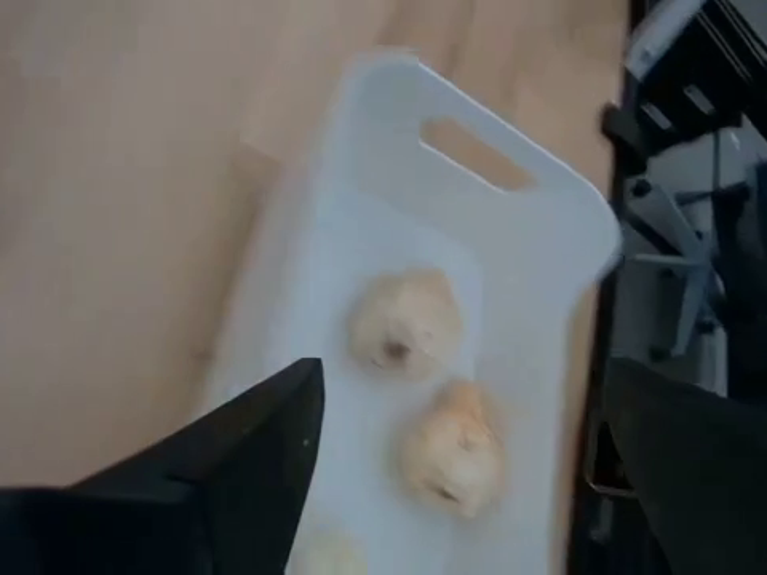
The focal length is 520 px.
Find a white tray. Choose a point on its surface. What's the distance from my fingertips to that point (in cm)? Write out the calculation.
Where the fingertips would meet: pixel (470, 383), depth ≈ 11.0 cm
White tray: pixel (381, 210), depth ≈ 24.6 cm
Ahead = object depth − fingertip depth = 24.6 − 11.0 = 13.6 cm
Right of the fingertips ≈ -3.0 cm
Down from the fingertips ≈ -5.8 cm
Straight-line distance = √(ahead² + right² + down²) = √(13.6² + (-3.0)² + (-5.8)²) = 15.1 cm
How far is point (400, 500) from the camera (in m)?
0.227
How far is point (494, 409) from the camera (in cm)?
24.0
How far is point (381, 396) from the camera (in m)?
0.231
